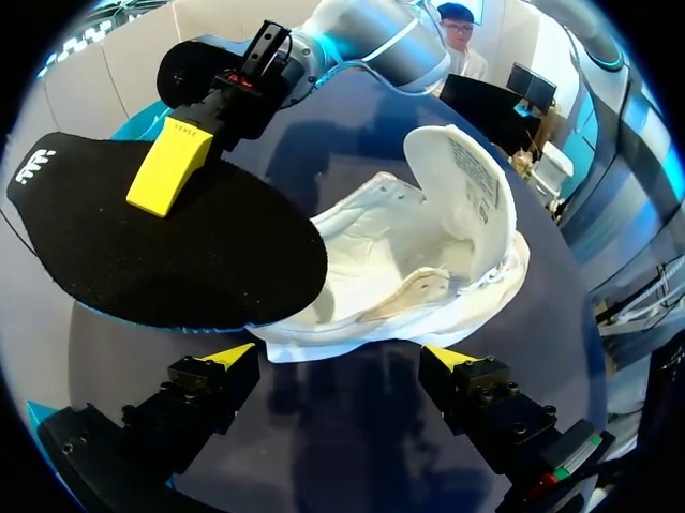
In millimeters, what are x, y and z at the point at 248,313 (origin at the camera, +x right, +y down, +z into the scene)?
(-32, 19, 71)

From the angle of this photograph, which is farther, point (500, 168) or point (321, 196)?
point (321, 196)

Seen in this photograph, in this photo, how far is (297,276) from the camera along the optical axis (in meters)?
0.089

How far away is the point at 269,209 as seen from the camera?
9.6cm

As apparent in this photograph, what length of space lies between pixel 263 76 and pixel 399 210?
0.426 feet

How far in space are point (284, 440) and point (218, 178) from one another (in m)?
0.208

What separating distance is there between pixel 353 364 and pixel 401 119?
1.561 ft

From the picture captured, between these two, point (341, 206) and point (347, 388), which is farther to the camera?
point (347, 388)

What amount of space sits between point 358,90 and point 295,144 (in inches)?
13.90

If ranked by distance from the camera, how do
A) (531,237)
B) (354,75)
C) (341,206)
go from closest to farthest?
(341,206), (531,237), (354,75)

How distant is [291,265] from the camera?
0.295ft

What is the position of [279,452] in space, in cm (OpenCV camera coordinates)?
(-5.6, 17.6, 14.0)

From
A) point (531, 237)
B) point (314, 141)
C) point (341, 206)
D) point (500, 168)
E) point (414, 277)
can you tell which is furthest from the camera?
point (314, 141)

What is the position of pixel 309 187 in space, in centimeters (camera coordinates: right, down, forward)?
(-4.6, -9.5, 30.1)

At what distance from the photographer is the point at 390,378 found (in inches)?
7.02

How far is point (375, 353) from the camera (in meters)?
0.191

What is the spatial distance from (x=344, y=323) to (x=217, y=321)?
0.235 feet

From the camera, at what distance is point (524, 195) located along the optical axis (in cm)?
30.3

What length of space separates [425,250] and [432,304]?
0.263 feet

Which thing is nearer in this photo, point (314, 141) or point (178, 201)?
point (178, 201)

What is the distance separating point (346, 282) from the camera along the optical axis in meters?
0.196

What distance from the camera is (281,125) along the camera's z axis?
0.411 metres

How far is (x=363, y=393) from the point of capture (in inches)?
6.77
